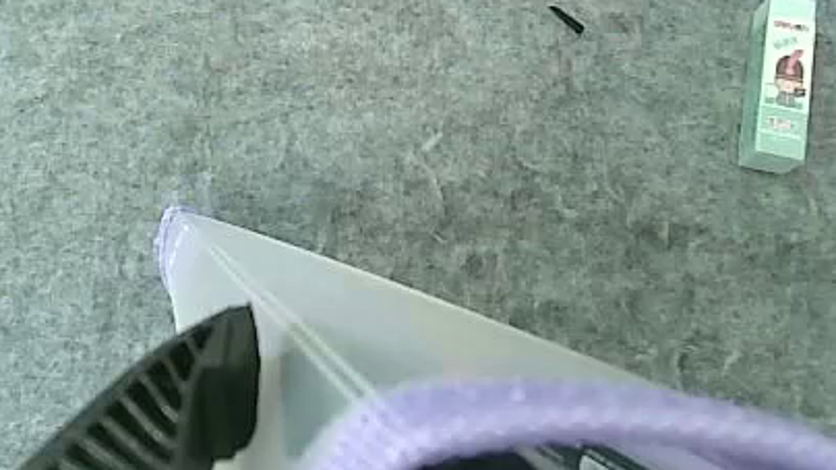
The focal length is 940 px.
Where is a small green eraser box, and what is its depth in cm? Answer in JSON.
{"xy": [783, 36], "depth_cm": 28.0}
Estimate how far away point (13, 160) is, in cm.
27.0
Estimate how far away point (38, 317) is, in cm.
26.8
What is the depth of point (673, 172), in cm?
28.1
